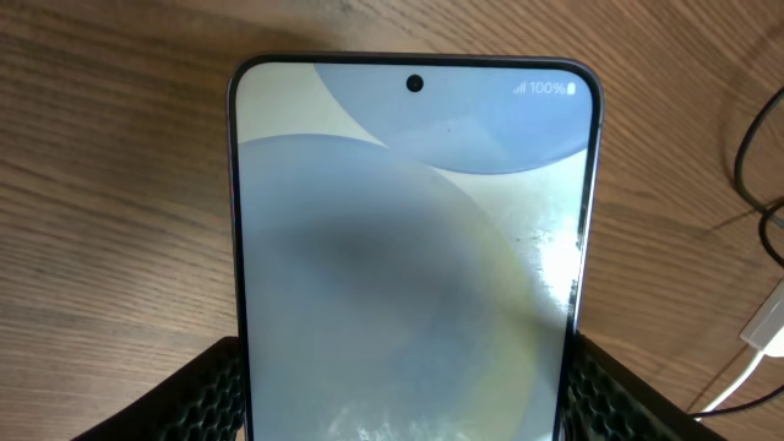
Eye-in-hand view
Input: How far does the hand need to go straight ahead to be even with the phone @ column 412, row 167, in centimetres? Answer in JSON.
Output: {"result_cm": 0.8}
Input: How far must the end effector travel sideways and vertically to aim directly at the phone, in centimetres? Answer in JSON. Use signs: + is right and down.
Output: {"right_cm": 0.5, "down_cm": -4.6}
